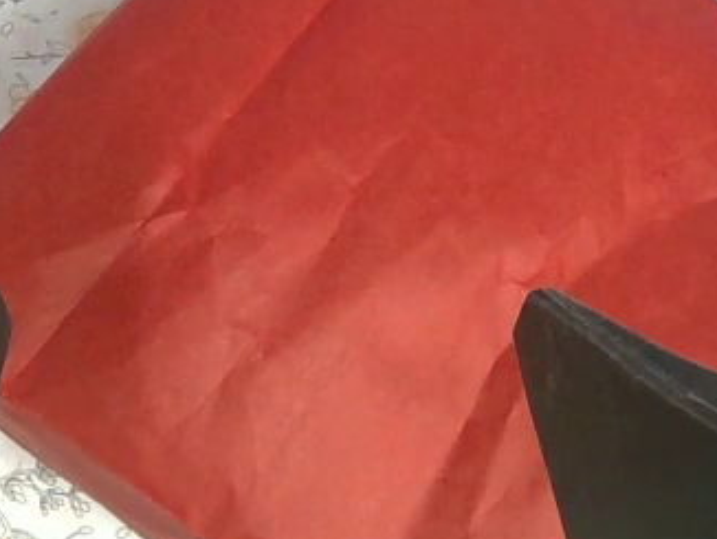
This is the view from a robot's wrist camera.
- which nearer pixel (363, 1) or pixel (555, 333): pixel (555, 333)
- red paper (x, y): (385, 207)
